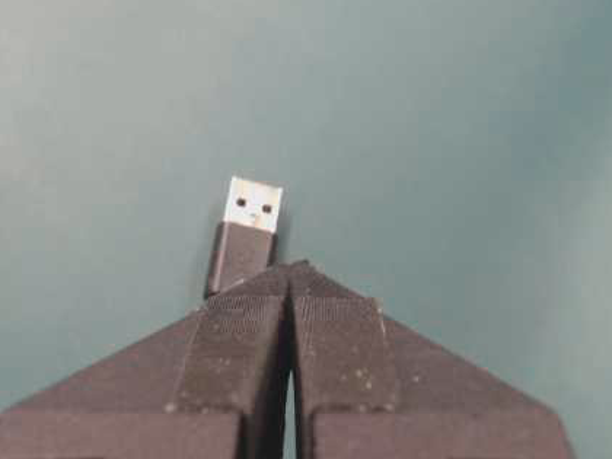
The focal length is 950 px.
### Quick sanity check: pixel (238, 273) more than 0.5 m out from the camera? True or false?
false

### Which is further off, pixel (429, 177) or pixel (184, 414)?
Pixel (429, 177) is farther.

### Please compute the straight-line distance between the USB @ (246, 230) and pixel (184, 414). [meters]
Around 0.119 m, point to point.

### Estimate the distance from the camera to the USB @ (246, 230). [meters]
It's 0.201 m away.

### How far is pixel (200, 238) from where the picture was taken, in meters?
The depth is 0.209 m.

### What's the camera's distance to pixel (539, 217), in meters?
The camera is 0.219 m from pixel (539, 217).

